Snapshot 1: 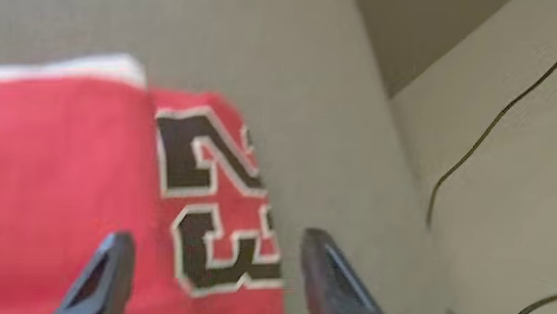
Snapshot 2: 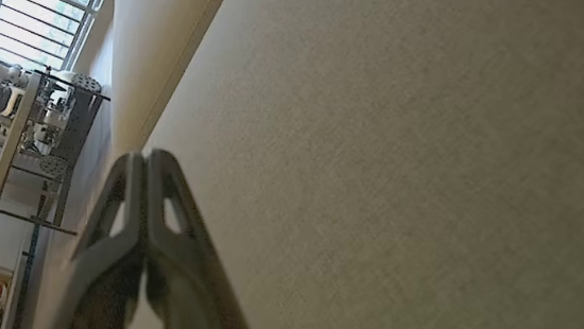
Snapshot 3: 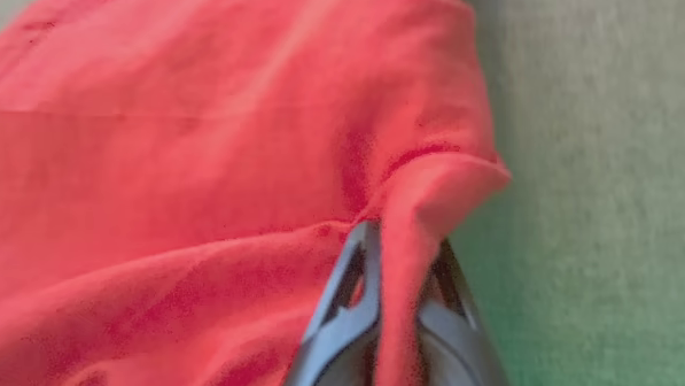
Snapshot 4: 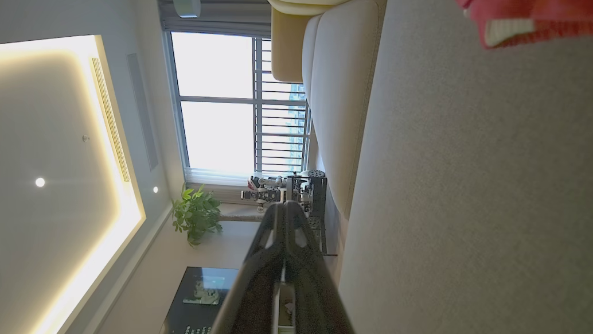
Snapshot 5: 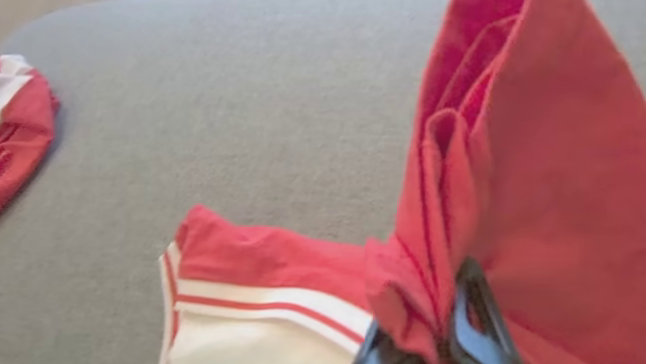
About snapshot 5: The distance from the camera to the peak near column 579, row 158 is 11 cm.
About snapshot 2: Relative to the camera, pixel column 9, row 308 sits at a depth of 250 cm.
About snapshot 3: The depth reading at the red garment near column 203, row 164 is 12 cm.
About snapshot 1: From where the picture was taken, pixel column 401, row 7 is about 55 cm away.
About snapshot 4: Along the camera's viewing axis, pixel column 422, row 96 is 23 cm out.
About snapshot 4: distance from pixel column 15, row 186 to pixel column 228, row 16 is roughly 290 cm
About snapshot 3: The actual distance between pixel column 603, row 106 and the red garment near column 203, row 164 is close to 9 cm.
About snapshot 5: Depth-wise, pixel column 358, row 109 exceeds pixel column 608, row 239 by 20 cm.
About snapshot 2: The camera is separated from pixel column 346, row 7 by 27 cm.
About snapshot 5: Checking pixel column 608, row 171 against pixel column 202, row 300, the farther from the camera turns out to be pixel column 202, row 300.
